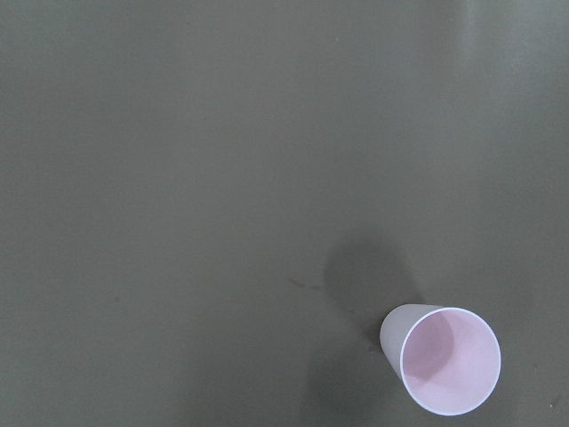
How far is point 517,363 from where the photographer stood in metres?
0.389

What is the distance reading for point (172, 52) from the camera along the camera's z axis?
38.1 cm

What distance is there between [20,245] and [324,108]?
29.9 cm

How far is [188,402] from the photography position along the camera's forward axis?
36.5 centimetres

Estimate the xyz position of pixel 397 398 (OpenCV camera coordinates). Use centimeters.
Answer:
(10.3, 16.7, 37.8)

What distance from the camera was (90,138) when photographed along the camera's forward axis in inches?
14.62

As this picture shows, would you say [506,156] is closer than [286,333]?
No

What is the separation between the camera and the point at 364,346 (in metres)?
0.379

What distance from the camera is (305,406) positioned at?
371 millimetres

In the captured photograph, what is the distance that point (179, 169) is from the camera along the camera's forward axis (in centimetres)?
37.6

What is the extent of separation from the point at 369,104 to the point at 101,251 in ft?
0.918

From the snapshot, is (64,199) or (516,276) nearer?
(64,199)

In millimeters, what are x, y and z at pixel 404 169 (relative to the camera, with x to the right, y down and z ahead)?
(114, -44, 392)

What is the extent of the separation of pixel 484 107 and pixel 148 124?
1.048ft

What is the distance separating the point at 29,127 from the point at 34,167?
36mm

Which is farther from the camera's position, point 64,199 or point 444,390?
point 64,199

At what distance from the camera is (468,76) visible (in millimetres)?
402

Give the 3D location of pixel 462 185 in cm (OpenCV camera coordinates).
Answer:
(17.0, -2.9, 39.5)

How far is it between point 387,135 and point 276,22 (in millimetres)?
149

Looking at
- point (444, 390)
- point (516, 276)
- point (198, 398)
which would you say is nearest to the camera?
point (444, 390)

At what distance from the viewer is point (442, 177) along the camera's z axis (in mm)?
394

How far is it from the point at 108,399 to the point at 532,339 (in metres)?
0.393

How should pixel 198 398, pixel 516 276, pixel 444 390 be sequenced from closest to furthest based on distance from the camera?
pixel 444 390, pixel 198 398, pixel 516 276
